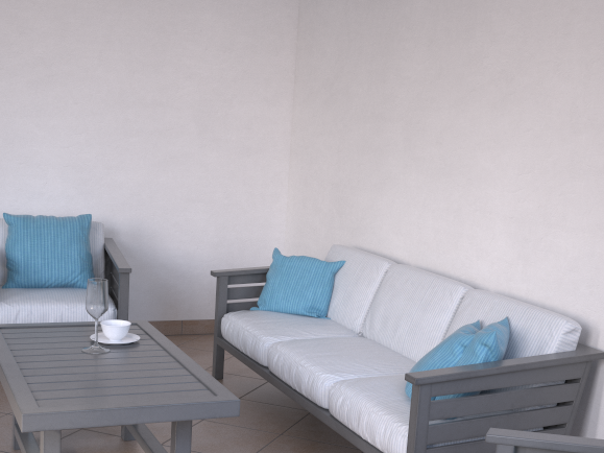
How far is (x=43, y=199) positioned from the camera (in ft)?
18.3

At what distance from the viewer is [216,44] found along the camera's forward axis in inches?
232

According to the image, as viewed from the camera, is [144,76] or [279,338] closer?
[279,338]

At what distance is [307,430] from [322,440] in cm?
15

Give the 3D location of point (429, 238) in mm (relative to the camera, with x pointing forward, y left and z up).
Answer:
(4562, -628, -61)

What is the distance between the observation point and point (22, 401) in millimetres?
2922

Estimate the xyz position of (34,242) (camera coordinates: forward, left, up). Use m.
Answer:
(5.13, 1.47, -0.09)

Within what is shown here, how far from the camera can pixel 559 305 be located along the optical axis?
12.0 feet

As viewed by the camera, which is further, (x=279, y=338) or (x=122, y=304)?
(x=122, y=304)

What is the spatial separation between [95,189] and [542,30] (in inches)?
117

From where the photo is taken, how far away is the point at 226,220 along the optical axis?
238 inches

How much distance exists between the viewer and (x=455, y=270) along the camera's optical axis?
435cm

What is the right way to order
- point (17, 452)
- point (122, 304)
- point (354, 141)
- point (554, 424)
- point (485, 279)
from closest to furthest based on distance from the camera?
point (554, 424)
point (17, 452)
point (485, 279)
point (122, 304)
point (354, 141)

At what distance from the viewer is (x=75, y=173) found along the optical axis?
5.63 m

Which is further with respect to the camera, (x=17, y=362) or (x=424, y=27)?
(x=424, y=27)

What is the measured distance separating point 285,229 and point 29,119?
1.77 metres

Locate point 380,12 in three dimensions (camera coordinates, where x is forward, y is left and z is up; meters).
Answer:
(5.07, -0.42, 1.15)

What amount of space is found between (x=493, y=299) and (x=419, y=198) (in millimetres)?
1028

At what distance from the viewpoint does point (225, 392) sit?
124 inches

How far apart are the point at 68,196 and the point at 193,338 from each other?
119 cm

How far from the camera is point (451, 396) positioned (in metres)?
3.26

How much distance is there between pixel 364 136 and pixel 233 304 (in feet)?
3.90

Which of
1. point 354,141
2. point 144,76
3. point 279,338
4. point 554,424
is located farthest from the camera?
point 144,76
